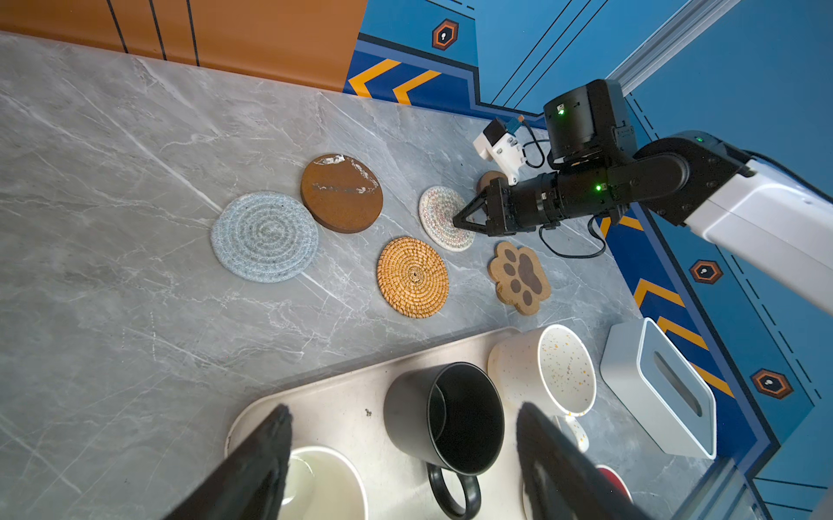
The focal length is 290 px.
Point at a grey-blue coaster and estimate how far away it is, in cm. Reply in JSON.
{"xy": [264, 232], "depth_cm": 32.7}
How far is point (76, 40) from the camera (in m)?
0.336
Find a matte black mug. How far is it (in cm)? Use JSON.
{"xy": [444, 408], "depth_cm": 33.8}
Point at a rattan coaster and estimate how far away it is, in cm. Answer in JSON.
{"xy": [412, 273], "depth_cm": 39.2}
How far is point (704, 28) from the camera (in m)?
0.548
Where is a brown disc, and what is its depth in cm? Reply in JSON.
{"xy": [339, 185], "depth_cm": 38.8}
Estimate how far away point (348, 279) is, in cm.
35.5
